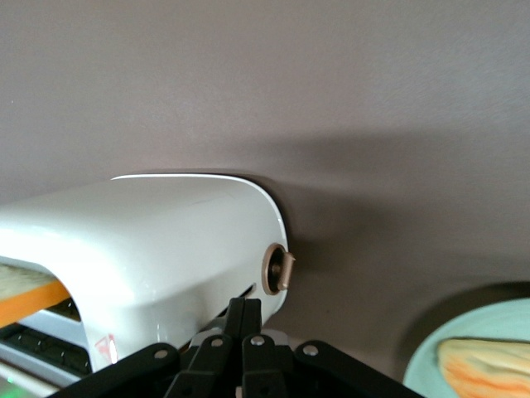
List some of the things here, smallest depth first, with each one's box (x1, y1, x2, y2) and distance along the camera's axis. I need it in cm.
1. white toaster: [0, 173, 292, 386], 15.5 cm
2. toy bread slice: [0, 264, 70, 328], 17.0 cm
3. toy bread slice: [438, 339, 530, 398], 21.0 cm
4. light green plate: [403, 298, 530, 398], 21.6 cm

